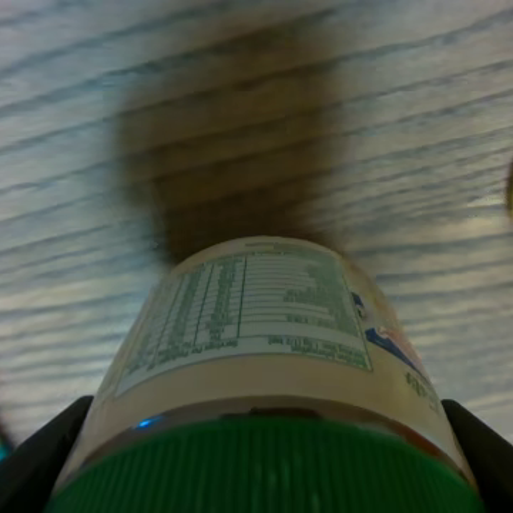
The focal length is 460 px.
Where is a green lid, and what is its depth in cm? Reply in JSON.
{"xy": [248, 463], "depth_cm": 5.5}
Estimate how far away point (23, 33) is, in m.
0.10
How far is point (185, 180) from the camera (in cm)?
12.2
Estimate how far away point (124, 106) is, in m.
0.11
